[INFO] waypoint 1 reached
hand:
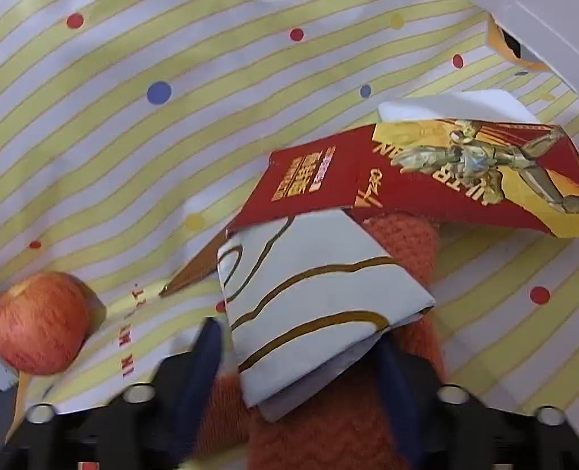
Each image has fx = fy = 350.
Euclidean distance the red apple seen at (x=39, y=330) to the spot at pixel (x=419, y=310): 22 cm
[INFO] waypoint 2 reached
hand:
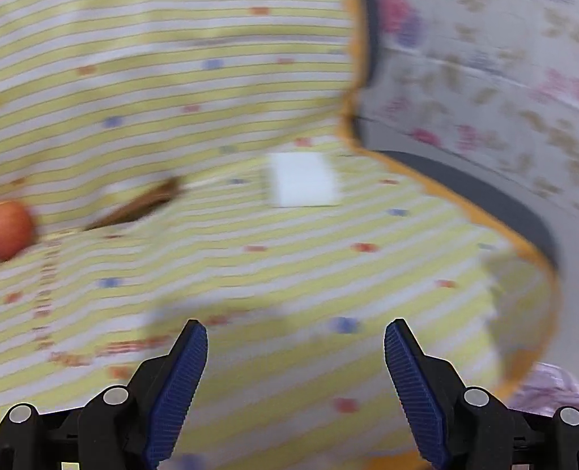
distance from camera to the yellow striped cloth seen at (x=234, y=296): 25 cm
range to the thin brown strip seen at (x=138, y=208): 38 cm
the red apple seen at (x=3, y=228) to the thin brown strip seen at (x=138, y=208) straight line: 17 cm
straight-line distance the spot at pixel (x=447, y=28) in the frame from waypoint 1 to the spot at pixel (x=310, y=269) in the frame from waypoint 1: 27 cm
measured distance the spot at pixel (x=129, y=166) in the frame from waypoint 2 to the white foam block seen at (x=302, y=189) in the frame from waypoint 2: 21 cm
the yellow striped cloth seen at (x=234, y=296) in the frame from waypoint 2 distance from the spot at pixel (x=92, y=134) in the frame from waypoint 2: 26 cm
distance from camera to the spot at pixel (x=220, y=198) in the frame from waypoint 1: 25 cm
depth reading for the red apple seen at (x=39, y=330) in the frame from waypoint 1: 18 cm
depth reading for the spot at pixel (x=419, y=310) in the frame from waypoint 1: 10 cm
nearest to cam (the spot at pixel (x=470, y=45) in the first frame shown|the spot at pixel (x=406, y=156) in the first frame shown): the spot at pixel (x=406, y=156) in the first frame shown
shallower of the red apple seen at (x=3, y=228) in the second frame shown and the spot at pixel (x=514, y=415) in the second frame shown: the spot at pixel (x=514, y=415) in the second frame shown
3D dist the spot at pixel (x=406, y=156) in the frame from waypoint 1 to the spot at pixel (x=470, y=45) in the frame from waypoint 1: 22 cm
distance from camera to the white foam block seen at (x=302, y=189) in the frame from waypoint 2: 37 cm
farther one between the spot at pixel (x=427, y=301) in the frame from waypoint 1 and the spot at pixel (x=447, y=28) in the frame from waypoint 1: the spot at pixel (x=447, y=28) in the frame from waypoint 1
